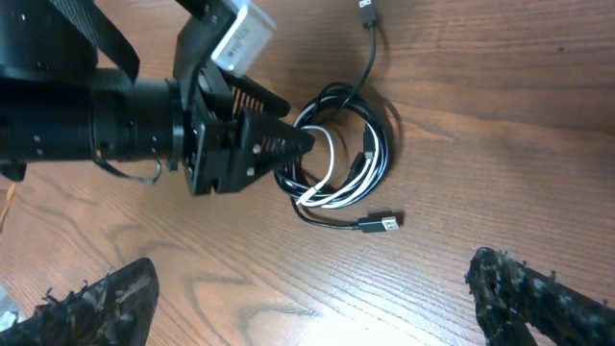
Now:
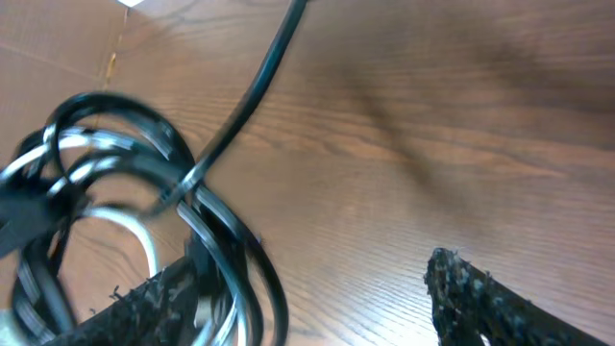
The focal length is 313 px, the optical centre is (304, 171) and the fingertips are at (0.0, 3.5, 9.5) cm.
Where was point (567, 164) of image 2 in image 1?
[454, 130]
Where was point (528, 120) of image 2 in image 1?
[429, 93]
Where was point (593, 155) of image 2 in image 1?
[473, 123]
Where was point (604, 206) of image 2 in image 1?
[477, 164]
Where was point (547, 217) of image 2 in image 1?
[436, 174]
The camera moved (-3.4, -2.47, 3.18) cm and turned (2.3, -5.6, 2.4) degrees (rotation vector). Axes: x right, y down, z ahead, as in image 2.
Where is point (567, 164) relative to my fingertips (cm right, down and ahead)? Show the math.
Same point in image 1: (454, 130)
Lens distortion: small
With the camera's turn undone = (454, 130) rotated by (-2.3, 5.6, -2.4) degrees = (491, 134)
Disparity in x = 491 - 567 = -76 px
Pixels from centre = 491 - 304 = 187 px
Depth = (focal length * move right - pixels from centre * move ahead) / disparity = (313 * (-3.4) - 187 * 3.18) / (-76) = (-1064.2 - 594.66) / (-76) = -1658.86 / (-76) = 21.8 cm
Right of the camera: about 18.6 cm
Down from the camera: about -0.5 cm
Offset = (right, down, depth) - fingertips = (18.6, -0.5, 21.8) - (0.0, 3.5, 9.5) = (18.6, -4.0, 12.3) cm
Between the fingers? no
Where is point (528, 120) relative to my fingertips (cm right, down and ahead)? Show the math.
Same point in image 1: (429, 93)
Lens distortion: small
With the camera's turn undone = (429, 93) rotated by (-2.3, 5.6, -2.4) degrees = (461, 97)
Disparity in x = 461 - 528 = -67 px
Pixels from centre = 461 - 304 = 157 px
Depth = (focal length * move right - pixels from centre * move ahead) / disparity = (313 * (-3.4) - 157 * 3.18) / (-67) = (-1064.2 - 499.26) / (-67) = -1563.46 / (-67) = 23.3 cm
Right of the camera: about 16.9 cm
Down from the camera: about -3.8 cm
Offset = (right, down, depth) - fingertips = (16.9, -3.8, 23.3) - (0.0, 3.5, 9.5) = (16.9, -7.3, 13.8) cm
Between the fingers? no
